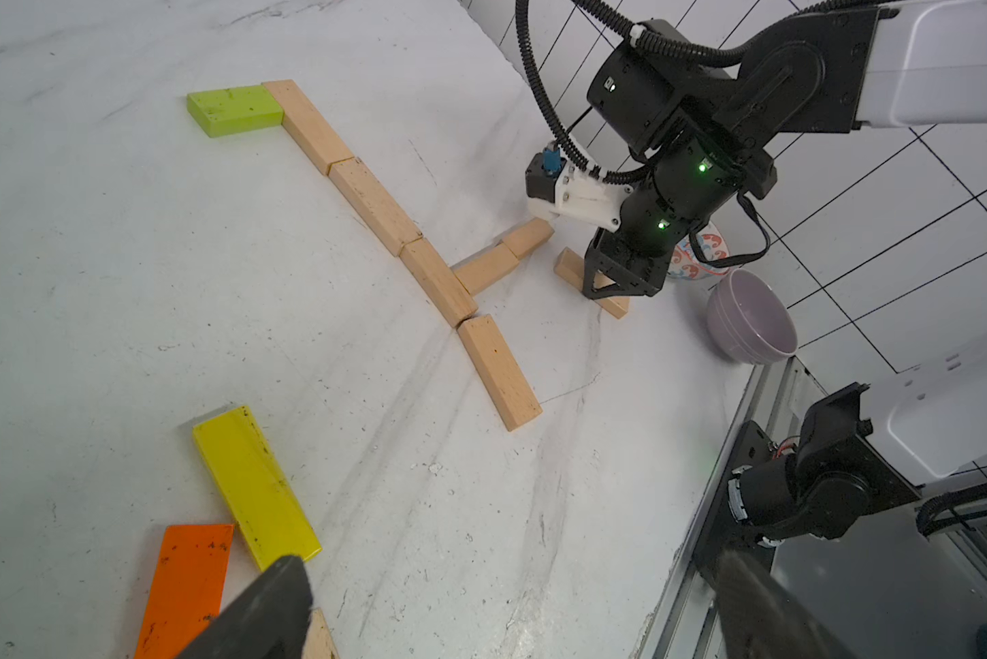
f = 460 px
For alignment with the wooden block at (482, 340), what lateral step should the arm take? Left: 1.6 cm
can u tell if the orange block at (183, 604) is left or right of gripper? Left
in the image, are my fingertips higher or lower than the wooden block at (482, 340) Lower
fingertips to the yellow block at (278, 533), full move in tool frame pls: Left: 11.7 cm; down: 11.5 cm; forward: 10.3 cm
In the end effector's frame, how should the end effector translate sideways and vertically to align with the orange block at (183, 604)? Left: 14.5 cm; down: 11.6 cm
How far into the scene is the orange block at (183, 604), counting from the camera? About 20.8 cm
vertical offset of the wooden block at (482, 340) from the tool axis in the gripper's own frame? Down: 9.7 cm
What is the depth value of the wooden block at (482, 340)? About 37.1 cm
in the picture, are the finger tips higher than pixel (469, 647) Yes
